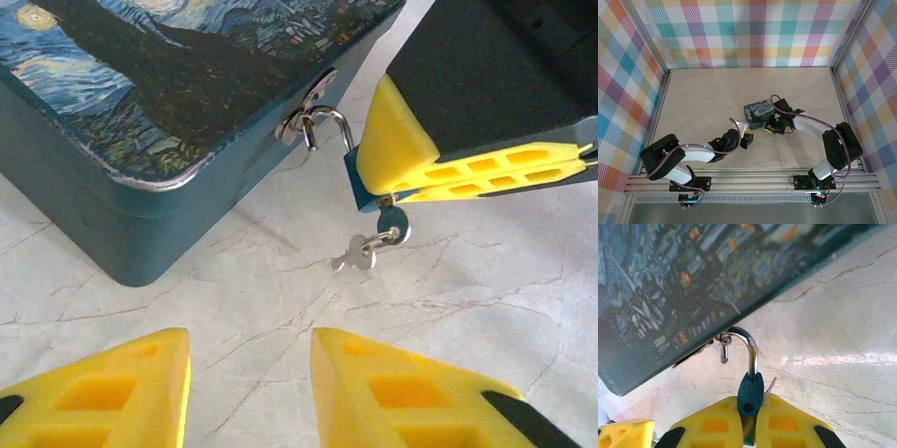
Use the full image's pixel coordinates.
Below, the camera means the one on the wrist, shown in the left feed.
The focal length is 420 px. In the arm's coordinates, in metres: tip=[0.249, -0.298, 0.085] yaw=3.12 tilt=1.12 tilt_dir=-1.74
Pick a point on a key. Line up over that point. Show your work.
Key: at (388, 224)
Going straight down, the gripper lands at: (193, 408)
Gap right in the picture ≈ 0.058 m
Gap up in the picture ≈ 0.053 m
Picture right, in the arm's axes = (cos(yaw), sin(yaw)) = (cos(3.12), sin(3.12)) = (-1.000, 0.022)
Picture up, in the arm's axes = (-sin(yaw), cos(yaw)) = (-0.022, -1.000)
Move = gap right × picture right + gap up × picture up = 0.058 × (-1.000, 0.022) + 0.053 × (-0.022, -1.000) = (-0.059, -0.052) m
New position = tip + move = (0.249, -0.298) + (-0.059, -0.052) = (0.190, -0.350) m
Distance to move = √((-0.059)² + (-0.052)²) = 0.079 m
Lined up before moving (within 0.02 m)? 0.079 ≥ 0.02, so no
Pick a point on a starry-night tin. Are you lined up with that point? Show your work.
Starry-night tin: at (125, 60)
Going straight down, the gripper lands at: (193, 408)
Gap right in the picture ≈ -0.040 m
Gap up in the picture ≈ 0.076 m
Picture right, in the arm's axes = (cos(yaw), sin(yaw)) = (cos(3.12), sin(3.12)) = (-1.000, 0.022)
Picture up, in the arm's axes = (-sin(yaw), cos(yaw)) = (-0.022, -1.000)
Move = gap right × picture right + gap up × picture up = -0.040 × (-1.000, 0.022) + 0.076 × (-0.022, -1.000) = (0.038, -0.077) m
New position = tip + move = (0.249, -0.298) + (0.038, -0.077) = (0.287, -0.375) m
Distance to move = √(0.038² + (-0.077)²) = 0.086 m
Lined up (within 0.02 m)? 0.086 ≥ 0.02, so no
